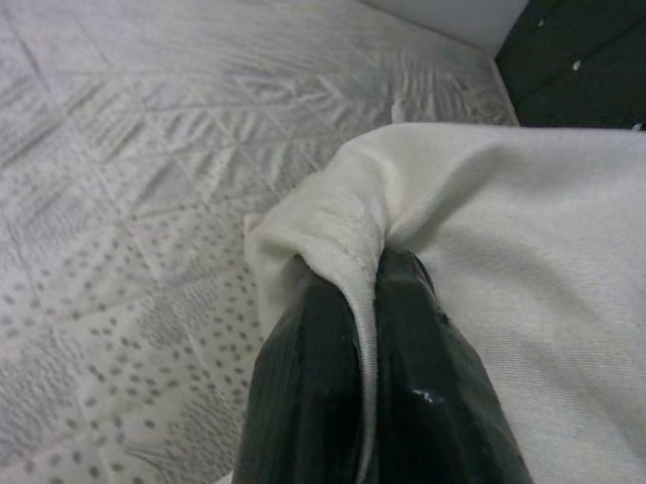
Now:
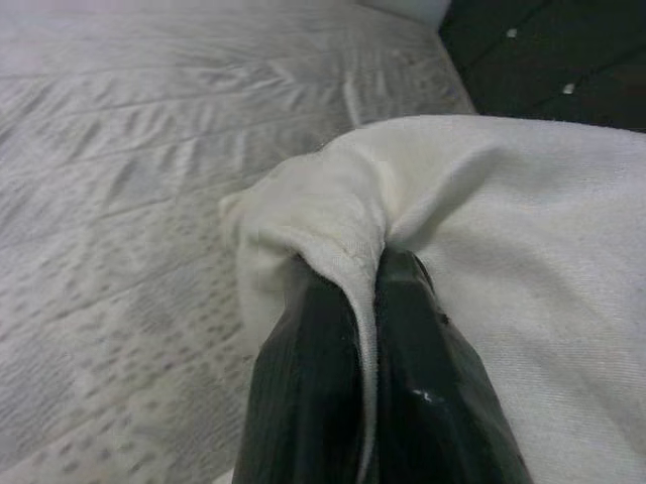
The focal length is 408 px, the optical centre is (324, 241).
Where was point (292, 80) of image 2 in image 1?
[339, 96]
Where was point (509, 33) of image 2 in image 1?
[574, 66]
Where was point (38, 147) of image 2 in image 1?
[80, 143]
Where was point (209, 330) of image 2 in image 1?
[221, 349]
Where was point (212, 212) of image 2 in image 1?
[240, 224]
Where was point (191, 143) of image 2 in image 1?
[229, 152]
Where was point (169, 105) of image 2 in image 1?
[212, 111]
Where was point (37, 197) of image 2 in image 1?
[71, 192]
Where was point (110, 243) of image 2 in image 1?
[134, 246]
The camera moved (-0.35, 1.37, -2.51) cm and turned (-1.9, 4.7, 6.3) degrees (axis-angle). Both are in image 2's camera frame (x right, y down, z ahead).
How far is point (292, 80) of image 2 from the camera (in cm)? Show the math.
Same point in image 1: (339, 96)
Lens distortion: small
Without the rotation = (339, 96) rotated by (1.9, -4.7, -6.3) degrees = (289, 81)
Parallax in x = 289 - 292 = -3 px, too small to triangulate
Estimated depth ~ 79.7 cm
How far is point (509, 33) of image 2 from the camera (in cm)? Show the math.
Same point in image 1: (574, 66)
Lens distortion: small
Without the rotation = (574, 66) rotated by (1.9, -4.7, -6.3) degrees = (513, 34)
Parallax in x = 513 - 509 = 4 px, too small to triangulate
Estimated depth ~ 88.5 cm
